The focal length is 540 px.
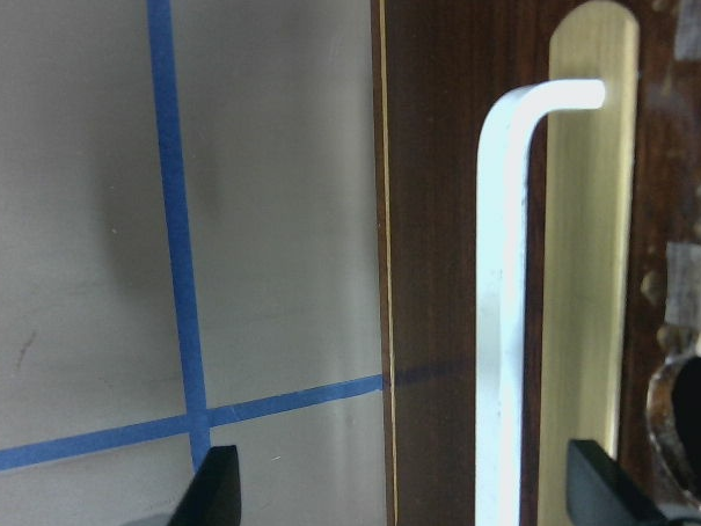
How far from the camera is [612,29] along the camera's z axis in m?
0.131

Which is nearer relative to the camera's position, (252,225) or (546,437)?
(546,437)

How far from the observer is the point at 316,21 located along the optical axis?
26.6 centimetres

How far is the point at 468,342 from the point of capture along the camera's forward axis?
0.742 feet

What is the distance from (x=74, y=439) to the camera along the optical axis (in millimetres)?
254

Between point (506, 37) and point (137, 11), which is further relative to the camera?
point (137, 11)

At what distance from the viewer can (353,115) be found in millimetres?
281

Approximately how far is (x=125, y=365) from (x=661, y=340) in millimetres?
225

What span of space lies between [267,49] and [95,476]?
22.2 cm

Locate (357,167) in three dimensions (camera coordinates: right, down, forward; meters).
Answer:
(0.004, -0.051, 0.286)

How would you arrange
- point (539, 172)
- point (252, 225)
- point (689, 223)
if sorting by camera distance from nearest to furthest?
point (689, 223) → point (539, 172) → point (252, 225)

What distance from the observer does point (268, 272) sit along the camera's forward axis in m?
0.277

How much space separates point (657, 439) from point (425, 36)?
0.176m

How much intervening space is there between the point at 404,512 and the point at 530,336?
181 mm

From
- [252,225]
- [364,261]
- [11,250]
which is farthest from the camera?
[364,261]

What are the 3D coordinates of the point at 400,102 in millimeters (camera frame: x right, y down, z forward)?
(24, -77, 256)

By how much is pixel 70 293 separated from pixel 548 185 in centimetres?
20.7

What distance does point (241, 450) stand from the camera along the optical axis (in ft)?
0.939

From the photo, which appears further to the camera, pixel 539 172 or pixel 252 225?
pixel 252 225

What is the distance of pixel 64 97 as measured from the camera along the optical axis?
0.758 feet

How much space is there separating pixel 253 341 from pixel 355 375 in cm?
6.4

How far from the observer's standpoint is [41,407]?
0.246 meters

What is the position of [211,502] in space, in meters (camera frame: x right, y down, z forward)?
(-0.030, 0.053, 0.118)
